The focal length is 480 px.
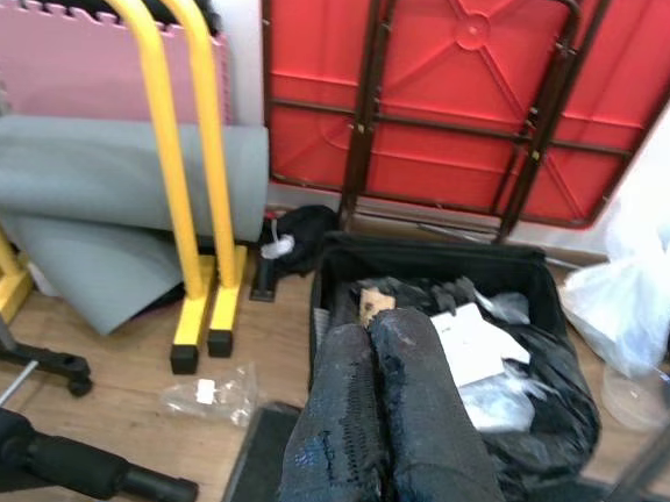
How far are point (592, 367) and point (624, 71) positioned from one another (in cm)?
67.6

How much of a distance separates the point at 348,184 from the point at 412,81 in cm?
26.7

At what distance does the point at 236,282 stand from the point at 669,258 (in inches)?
40.23

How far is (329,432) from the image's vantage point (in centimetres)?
6.7

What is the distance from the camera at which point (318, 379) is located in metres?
0.082

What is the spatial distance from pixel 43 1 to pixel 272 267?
0.764 m

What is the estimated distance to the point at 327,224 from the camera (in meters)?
1.251

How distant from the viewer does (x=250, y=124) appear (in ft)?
3.866

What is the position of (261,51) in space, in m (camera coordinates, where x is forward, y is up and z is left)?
(0.990, 0.418, 0.153)

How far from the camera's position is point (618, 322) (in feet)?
3.638

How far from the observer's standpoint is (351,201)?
1.143 metres

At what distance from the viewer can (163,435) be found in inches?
36.04

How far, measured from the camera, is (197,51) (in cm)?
76.9

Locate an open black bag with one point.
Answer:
(435, 317)

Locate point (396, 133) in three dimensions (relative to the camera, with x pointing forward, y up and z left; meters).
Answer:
(1.077, 0.271, -0.143)

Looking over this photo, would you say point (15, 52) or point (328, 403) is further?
point (15, 52)

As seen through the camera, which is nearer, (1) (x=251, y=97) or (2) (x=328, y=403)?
(2) (x=328, y=403)
